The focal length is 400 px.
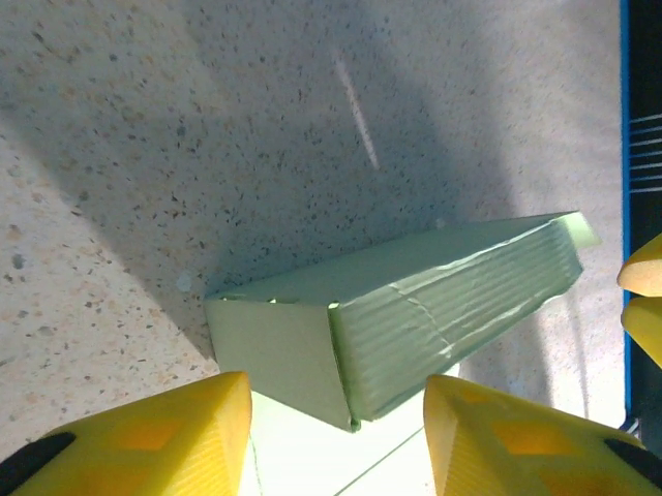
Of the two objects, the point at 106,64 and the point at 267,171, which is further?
the point at 267,171

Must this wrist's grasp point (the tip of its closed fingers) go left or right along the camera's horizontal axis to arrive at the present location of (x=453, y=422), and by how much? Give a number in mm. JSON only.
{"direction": "right", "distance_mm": 20}

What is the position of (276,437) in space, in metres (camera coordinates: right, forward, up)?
(-0.030, 0.221, -0.105)

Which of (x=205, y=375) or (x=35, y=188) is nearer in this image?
(x=35, y=188)

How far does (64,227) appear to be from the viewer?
6.27 inches

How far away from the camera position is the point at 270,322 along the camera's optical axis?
0.147 m

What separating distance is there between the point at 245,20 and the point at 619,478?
0.230 m

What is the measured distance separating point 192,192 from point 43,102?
0.066 m

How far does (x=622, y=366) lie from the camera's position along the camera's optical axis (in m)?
0.596

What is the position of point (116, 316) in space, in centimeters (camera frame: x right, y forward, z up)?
(-9.2, 17.1, -3.0)

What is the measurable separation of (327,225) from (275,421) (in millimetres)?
114

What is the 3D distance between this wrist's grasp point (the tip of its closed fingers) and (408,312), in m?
0.049

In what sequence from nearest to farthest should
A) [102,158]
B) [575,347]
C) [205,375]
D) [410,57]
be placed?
[102,158] → [205,375] → [410,57] → [575,347]

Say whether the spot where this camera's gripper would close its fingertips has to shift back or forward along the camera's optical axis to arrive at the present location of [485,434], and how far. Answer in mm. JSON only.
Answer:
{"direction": "back", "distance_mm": 29}

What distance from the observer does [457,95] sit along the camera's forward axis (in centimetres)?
32.7

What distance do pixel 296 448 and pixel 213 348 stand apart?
0.081 metres

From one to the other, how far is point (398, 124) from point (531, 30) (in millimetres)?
244

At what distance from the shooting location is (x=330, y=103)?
24.4cm

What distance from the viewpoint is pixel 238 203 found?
0.207 meters

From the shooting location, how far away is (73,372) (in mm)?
161

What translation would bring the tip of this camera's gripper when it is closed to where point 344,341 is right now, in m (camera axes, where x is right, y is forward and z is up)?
(0.003, 0.026, 0.006)

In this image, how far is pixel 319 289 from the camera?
0.148 m

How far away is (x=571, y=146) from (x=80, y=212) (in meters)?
0.509

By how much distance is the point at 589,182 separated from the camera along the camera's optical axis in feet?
1.675

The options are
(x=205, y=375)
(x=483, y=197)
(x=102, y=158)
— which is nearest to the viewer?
(x=102, y=158)

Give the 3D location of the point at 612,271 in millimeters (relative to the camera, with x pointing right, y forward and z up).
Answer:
(402, 568, -34)
